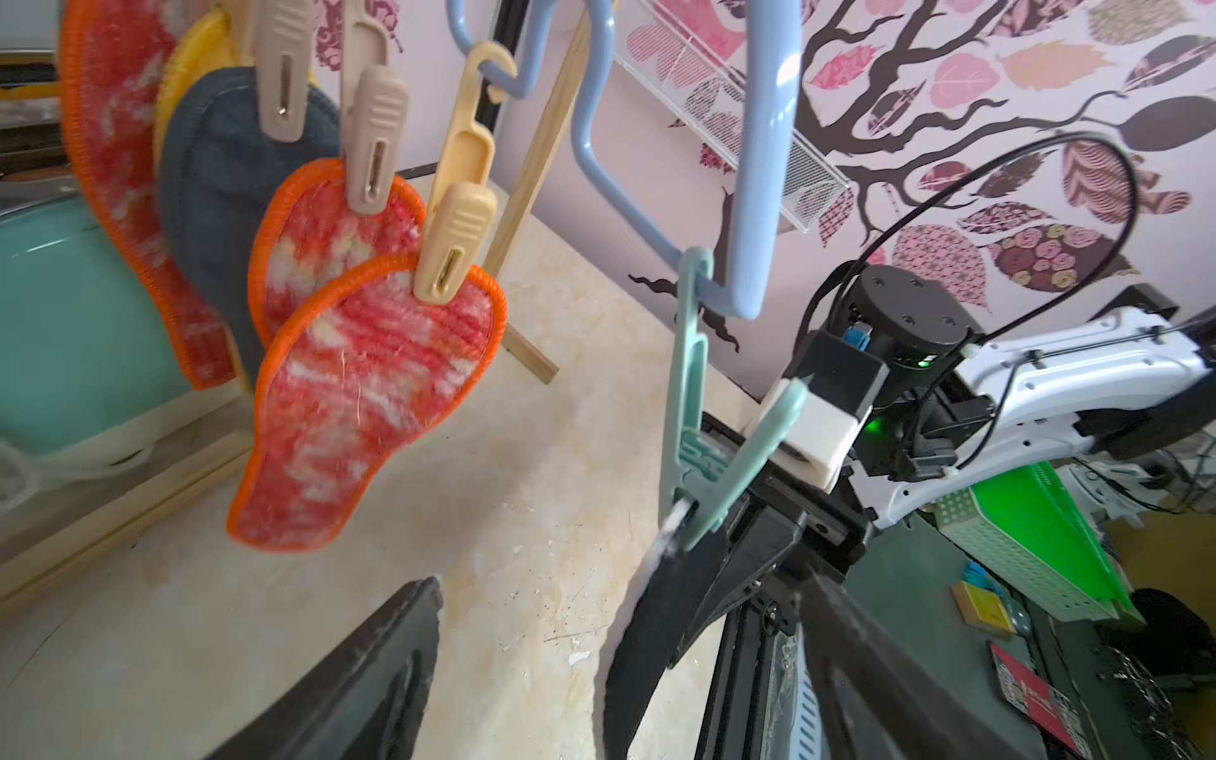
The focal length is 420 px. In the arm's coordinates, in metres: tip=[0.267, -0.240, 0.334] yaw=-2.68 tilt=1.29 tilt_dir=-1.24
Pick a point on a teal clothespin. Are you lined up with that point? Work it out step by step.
Teal clothespin: pixel (708, 460)
Where the gripper would land if lowered vertically: (419, 756)
Error right in the image ≈ 0.029 m
Error up in the image ≈ 0.039 m
Image right, in the arm's axes = (cos(yaw), sin(yaw)) = (cos(-2.68), sin(-2.68)) = (-0.895, -0.445)
Image up, in the arm's axes = (-sin(yaw), cos(yaw)) = (0.445, -0.895)
Move = error right × image right + error up × image up = 0.029 × (-0.895, -0.445) + 0.039 × (0.445, -0.895) = (-0.009, -0.048) m
New position = tip + move = (0.267, -0.240) + (-0.009, -0.048) = (0.258, -0.288) m
Distance to move = √((-0.009)² + (-0.048)²) = 0.049 m
Lined up (within 0.02 m)? 0.049 ≥ 0.02, so no
